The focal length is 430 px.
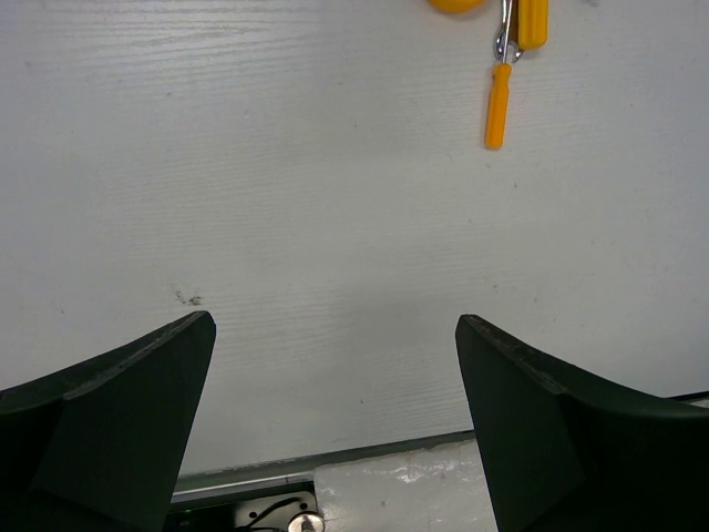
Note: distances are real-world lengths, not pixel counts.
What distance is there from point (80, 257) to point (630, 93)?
378mm

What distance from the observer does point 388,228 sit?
0.293 meters

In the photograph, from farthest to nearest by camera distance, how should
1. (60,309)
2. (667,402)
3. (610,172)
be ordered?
(610,172), (60,309), (667,402)

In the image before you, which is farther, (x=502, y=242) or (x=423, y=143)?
(x=502, y=242)

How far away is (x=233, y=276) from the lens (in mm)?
288

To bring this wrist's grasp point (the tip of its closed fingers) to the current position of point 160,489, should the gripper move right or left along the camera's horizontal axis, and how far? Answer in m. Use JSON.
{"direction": "left", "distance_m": 0.043}

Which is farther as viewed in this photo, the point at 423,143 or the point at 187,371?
the point at 423,143

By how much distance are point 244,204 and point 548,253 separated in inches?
8.57

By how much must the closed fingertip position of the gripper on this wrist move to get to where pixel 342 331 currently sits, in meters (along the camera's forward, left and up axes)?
(0.160, -0.001, -0.025)

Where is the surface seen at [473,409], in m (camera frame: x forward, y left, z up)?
(0.131, -0.038, -0.041)

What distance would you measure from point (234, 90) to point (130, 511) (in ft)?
0.755

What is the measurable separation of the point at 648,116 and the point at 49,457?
368 mm

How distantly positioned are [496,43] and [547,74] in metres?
0.041

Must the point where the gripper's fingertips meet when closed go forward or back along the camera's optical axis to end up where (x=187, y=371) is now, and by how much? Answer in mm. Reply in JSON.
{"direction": "back", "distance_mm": 22}

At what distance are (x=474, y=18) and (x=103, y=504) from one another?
298mm

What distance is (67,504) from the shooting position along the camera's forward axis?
75 mm

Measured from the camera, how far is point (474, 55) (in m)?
0.269

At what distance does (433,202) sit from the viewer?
29.2 cm

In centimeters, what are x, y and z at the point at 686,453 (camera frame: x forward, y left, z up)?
(4.9, -3.9, -2.1)

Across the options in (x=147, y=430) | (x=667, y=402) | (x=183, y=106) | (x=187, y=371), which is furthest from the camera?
(x=183, y=106)

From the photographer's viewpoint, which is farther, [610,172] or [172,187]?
[610,172]

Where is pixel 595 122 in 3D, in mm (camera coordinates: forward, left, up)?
(292, -167, 103)

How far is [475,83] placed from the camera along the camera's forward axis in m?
0.274

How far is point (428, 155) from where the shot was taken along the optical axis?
0.283 meters

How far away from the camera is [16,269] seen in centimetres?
26.9

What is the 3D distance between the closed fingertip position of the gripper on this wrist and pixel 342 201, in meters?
0.149

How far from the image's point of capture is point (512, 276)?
0.315 meters
